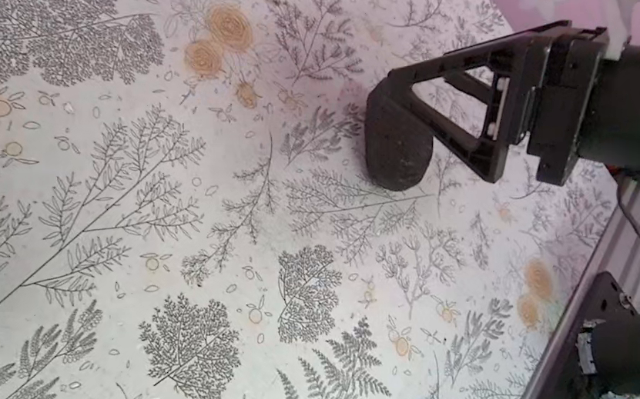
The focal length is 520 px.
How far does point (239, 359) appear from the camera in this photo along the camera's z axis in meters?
0.31

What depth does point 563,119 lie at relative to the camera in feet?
0.86

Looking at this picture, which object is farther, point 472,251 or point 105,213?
point 472,251

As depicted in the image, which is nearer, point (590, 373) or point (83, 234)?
point (83, 234)

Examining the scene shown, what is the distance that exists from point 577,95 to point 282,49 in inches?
9.45

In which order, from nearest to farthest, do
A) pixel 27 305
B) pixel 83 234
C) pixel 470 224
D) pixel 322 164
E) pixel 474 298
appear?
pixel 27 305 < pixel 83 234 < pixel 322 164 < pixel 474 298 < pixel 470 224

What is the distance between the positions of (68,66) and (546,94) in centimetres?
27.4

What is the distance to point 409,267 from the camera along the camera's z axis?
420mm

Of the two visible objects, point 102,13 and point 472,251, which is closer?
point 102,13

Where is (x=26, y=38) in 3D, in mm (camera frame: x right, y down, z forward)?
(-180, -91, 310)

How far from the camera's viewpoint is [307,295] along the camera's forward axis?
35.6 cm

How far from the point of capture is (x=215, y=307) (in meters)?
0.32

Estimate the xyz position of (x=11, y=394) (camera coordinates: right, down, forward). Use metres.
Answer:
(-0.152, 0.090, 0.241)

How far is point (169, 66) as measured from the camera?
36.0cm

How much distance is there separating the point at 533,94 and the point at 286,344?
0.20 meters

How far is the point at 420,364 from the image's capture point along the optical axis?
39.1 cm

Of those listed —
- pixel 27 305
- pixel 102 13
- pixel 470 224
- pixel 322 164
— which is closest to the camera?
pixel 27 305

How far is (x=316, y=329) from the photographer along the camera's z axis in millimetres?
351

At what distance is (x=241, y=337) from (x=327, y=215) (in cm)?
11.5

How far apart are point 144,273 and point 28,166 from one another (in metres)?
0.09

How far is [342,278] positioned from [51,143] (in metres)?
0.21

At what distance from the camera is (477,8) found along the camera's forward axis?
62.8 centimetres

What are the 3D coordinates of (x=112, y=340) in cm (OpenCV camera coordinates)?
(-11.5, 7.4, 27.6)
